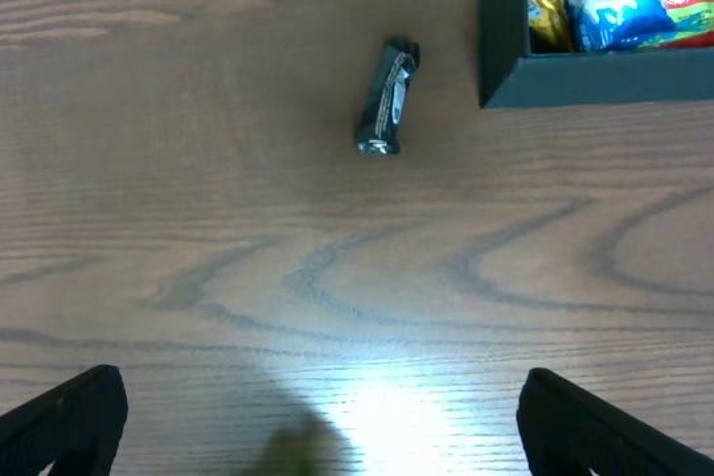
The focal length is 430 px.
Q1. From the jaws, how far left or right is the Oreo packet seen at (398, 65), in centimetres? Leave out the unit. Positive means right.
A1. +5.5

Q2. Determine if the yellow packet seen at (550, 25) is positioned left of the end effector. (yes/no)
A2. No

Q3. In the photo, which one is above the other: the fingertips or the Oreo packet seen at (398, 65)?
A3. The Oreo packet seen at (398, 65)

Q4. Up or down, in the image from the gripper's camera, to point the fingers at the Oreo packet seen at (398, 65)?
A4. up

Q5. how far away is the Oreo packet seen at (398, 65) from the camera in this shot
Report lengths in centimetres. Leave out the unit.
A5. 29.1

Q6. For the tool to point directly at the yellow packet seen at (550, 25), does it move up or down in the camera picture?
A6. up

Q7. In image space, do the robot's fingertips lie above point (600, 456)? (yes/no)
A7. Yes

